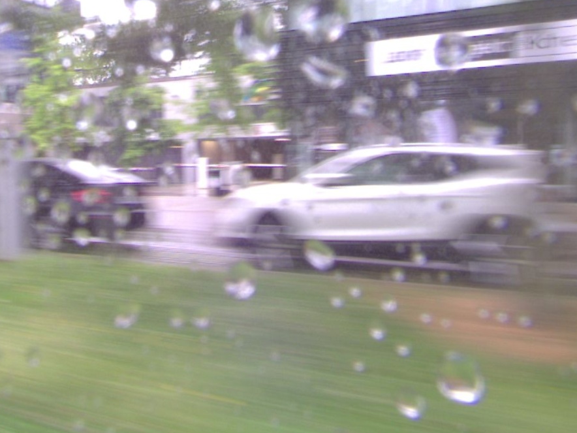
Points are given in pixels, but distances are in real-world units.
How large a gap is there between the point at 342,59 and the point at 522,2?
1433 centimetres

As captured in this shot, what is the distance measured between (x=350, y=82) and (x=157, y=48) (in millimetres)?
13781

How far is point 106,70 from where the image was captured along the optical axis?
618 cm

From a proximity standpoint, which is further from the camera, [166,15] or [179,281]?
[179,281]

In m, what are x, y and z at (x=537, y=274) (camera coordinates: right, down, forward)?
(1.84, 0.41, 5.20)

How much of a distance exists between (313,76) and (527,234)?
15.4m

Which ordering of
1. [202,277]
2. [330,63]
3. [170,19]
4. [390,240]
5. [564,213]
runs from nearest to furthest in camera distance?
[564,213] → [170,19] → [202,277] → [390,240] → [330,63]

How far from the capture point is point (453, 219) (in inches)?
299

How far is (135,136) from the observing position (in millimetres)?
29421

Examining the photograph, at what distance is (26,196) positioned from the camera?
8607mm

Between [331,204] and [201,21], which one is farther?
[331,204]

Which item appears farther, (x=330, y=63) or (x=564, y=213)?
(x=330, y=63)

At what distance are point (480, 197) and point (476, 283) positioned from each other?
912 mm

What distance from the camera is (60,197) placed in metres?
9.71

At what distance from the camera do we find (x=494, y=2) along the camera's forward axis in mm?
5863

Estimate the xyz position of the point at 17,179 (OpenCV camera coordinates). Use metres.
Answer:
(-3.75, -0.48, 8.44)

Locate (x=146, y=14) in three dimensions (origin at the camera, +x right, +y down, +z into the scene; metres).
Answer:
(-1.40, -1.91, 6.08)

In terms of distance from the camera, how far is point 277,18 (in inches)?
252

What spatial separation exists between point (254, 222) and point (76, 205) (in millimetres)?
2891

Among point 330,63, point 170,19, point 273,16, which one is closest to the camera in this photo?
point 170,19

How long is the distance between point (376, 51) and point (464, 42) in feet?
7.53

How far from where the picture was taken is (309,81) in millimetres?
20019

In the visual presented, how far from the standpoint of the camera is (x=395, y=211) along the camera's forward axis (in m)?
7.82
